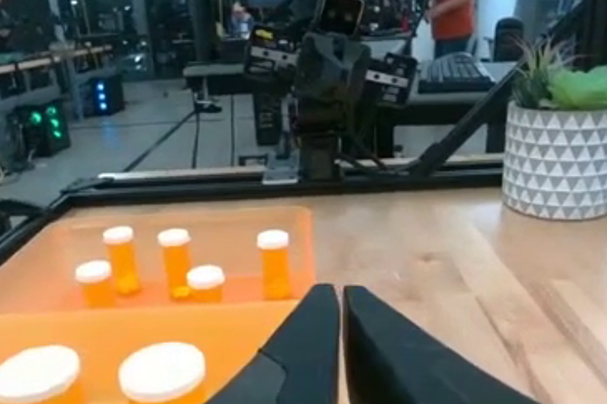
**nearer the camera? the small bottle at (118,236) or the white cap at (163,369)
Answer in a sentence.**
When the small bottle at (118,236) and the white cap at (163,369) are compared by distance to the camera, the closer is the white cap.

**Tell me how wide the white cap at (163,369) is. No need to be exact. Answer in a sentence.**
From the image, the width of the white cap at (163,369) is estimated at 4 cm.

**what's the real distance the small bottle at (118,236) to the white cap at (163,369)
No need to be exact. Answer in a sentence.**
Measured point to point, the small bottle at (118,236) and the white cap at (163,369) are 23 cm apart.

